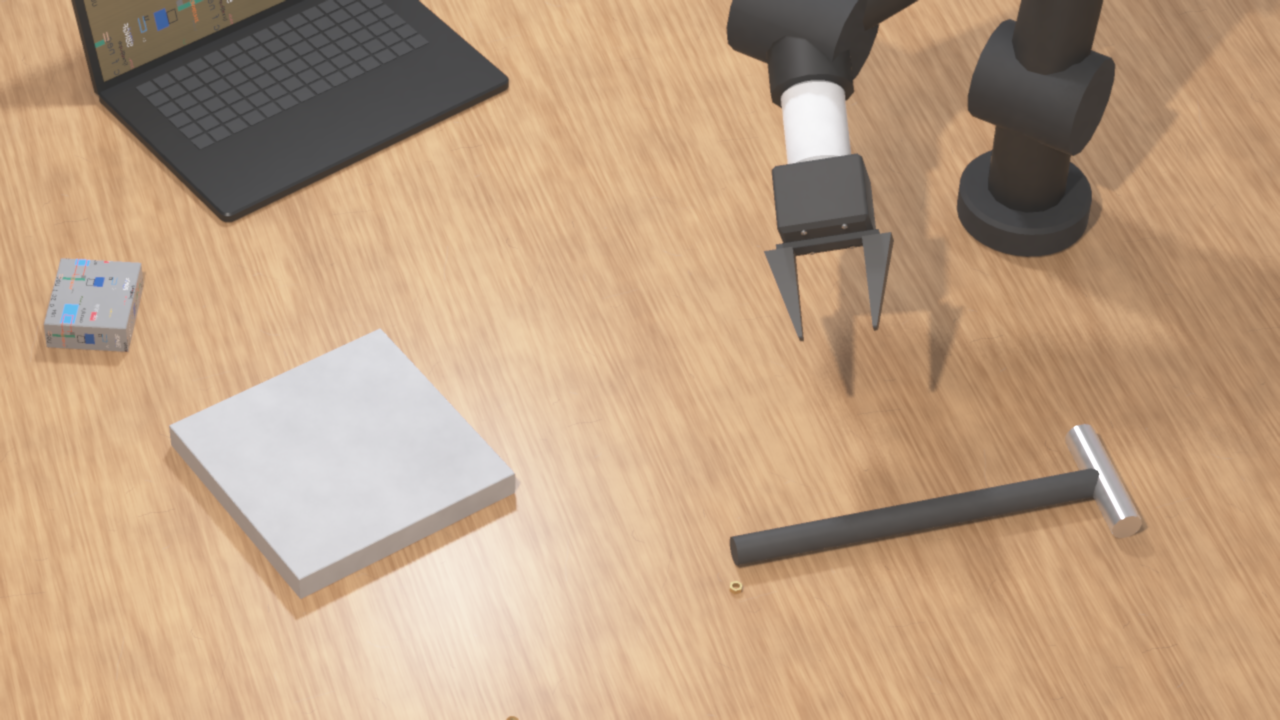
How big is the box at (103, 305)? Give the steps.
Real span ≈ 7.8 cm
Opposite edges: (49, 302), (138, 307)
Apparent span = √((138 − 49)² + (307 − 302)²) = 89 px
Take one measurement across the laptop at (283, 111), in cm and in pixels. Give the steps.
Real span ≈ 33.1 cm
Opposite edges: (109, 111), (461, 111)
Apparent span = 461 − 109 = 352 px
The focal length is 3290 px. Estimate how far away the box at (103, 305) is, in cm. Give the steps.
Distance = focal length × real span ÷ apparent span = 3290 × 7.8 ÷ 89 = 288.3 cm
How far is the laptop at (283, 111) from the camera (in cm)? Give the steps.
Distance = focal length × real span ÷ apparent span = 3290 × 33.1 ÷ 352 = 309.4 cm
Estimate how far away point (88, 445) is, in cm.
280.9
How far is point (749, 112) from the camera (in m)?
3.145
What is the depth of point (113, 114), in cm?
310.9
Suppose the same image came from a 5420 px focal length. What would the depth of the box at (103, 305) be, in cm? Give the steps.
Distance = focal length × real span ÷ apparent span = 5420 × 7.8 ÷ 89 = 475.0 cm
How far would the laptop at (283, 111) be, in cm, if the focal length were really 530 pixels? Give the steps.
Distance = focal length × real span ÷ apparent span = 530 × 33.1 ÷ 352 = 49.8 cm
